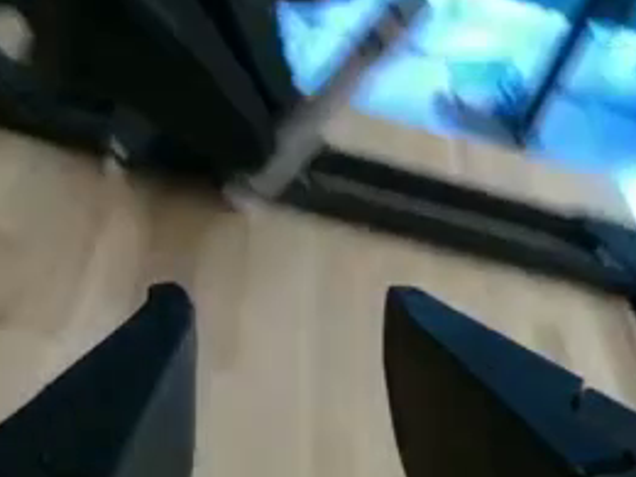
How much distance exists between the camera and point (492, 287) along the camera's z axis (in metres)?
0.61

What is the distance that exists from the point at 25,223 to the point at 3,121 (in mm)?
109

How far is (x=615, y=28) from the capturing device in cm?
351.5

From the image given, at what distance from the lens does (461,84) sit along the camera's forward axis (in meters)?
2.83

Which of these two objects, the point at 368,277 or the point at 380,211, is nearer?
the point at 368,277

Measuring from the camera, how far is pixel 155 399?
2.76 inches

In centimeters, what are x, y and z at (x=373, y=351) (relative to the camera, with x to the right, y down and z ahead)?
(3.4, 7.2, 52.5)

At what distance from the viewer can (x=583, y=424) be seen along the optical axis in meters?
0.07

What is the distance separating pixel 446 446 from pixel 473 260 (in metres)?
0.56

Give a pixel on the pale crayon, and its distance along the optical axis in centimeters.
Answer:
[316,108], 17.4 centimeters

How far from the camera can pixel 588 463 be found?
65 millimetres

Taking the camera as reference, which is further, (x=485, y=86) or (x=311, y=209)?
(x=485, y=86)

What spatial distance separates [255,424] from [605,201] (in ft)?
1.42

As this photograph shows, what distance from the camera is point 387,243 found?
614mm

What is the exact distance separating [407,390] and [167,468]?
3.2cm

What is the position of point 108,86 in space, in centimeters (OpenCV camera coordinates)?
(-5.4, -3.9, 19.9)

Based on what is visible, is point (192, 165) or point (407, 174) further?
point (407, 174)

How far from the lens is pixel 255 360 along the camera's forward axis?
48.4 centimetres
